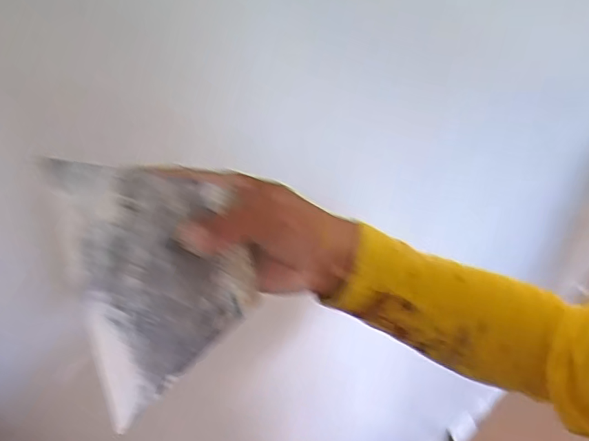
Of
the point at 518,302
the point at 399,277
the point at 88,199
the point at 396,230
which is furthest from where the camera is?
the point at 396,230

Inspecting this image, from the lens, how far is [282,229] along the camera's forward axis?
0.285 meters

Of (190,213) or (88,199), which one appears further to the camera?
(190,213)

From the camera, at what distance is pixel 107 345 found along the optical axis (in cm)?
25.0

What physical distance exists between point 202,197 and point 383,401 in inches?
58.34

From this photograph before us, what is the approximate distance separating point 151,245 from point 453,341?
0.243 m

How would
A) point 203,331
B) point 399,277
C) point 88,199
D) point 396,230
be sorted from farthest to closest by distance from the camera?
point 396,230, point 399,277, point 203,331, point 88,199

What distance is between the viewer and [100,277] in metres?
0.251

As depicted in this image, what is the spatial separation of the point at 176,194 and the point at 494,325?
26.8 cm

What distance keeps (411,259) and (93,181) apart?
23.1cm

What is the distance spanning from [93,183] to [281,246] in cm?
11.5

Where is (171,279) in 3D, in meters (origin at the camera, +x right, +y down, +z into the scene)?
(-0.072, 0.035, 0.271)

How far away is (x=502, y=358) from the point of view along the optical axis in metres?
0.370

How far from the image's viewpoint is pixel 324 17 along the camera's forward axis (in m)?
0.385

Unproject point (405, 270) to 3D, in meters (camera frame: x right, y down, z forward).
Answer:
(0.084, 0.038, 0.351)

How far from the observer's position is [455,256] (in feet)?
6.922

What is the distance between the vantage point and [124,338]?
0.836 ft

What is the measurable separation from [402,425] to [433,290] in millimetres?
1421

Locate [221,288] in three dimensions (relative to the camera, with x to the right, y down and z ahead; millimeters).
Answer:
(-45, 42, 287)

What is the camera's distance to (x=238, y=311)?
0.291m

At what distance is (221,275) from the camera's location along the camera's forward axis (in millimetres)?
288

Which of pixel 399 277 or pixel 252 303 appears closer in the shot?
pixel 252 303

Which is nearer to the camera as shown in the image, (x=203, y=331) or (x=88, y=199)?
(x=88, y=199)
